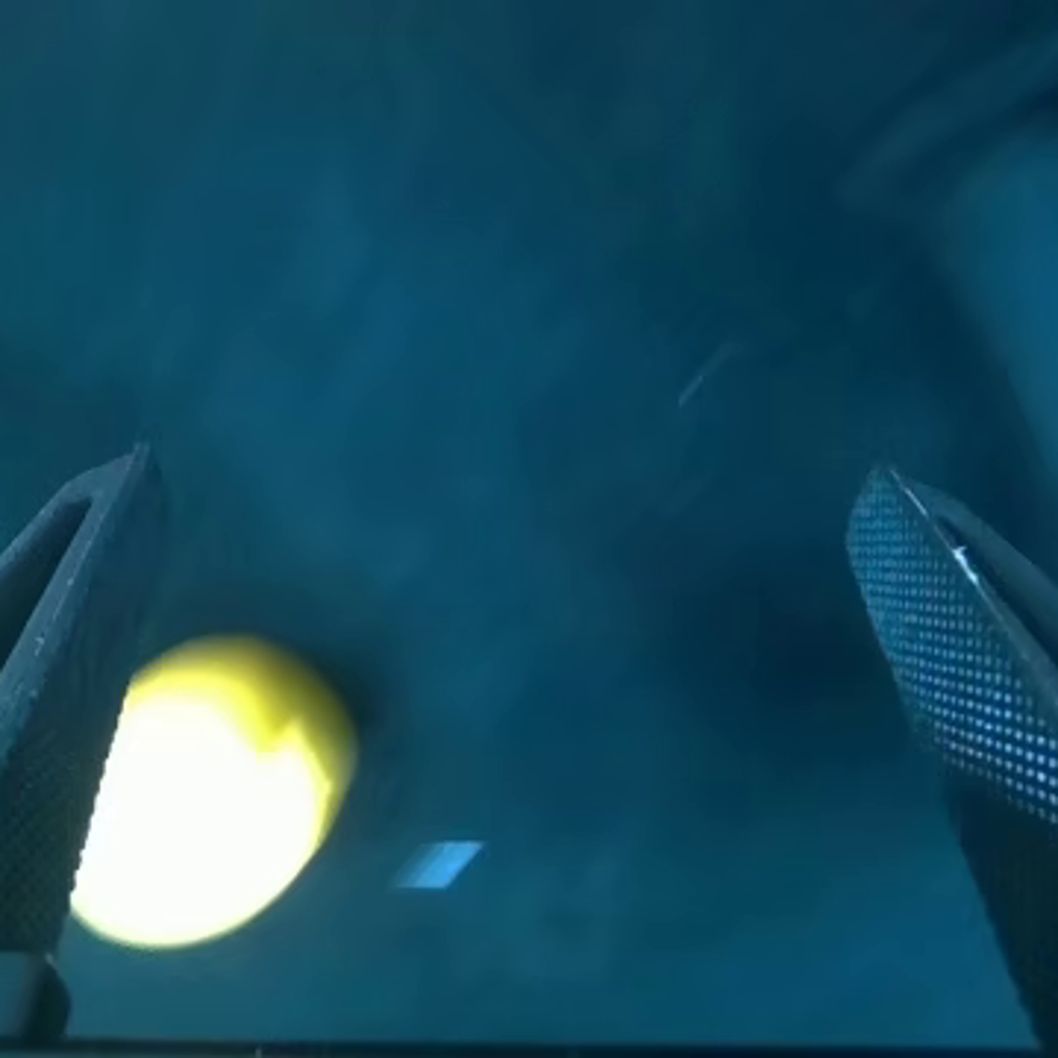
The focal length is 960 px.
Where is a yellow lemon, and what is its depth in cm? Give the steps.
Location: (230, 747)
Endpoints: (180, 944), (264, 641)
Size in the image = √((264 − 180)² + (944 − 641)²) = 314 px
Actual size ≈ 7.6 cm
Depth = focal length × actual size ÷ size in the image = 960 × 7.6 ÷ 314 = 23.2 cm
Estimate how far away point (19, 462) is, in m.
0.238
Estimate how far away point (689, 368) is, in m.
0.206
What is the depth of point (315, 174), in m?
0.197
